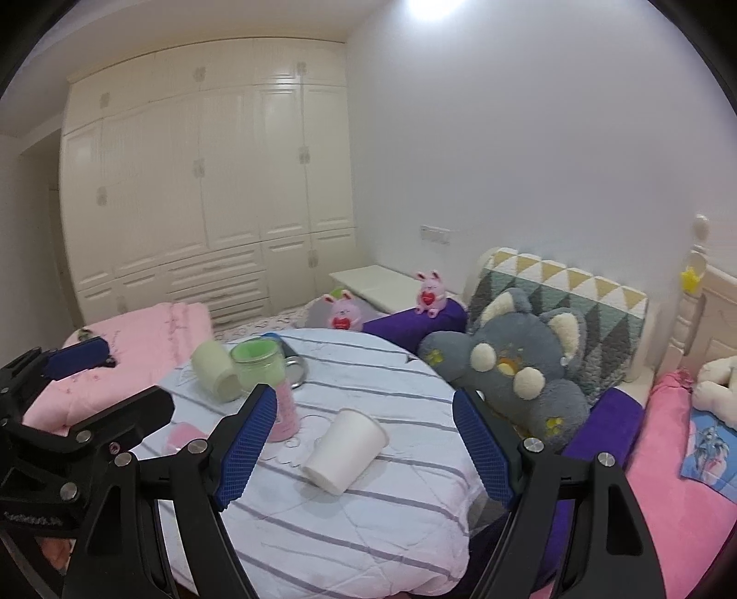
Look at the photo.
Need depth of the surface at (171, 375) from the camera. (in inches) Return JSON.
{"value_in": 18.8}
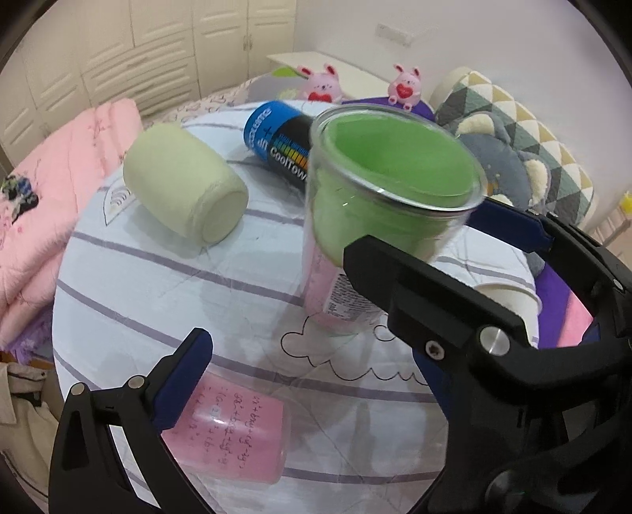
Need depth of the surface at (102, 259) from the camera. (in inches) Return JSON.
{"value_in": 6.6}
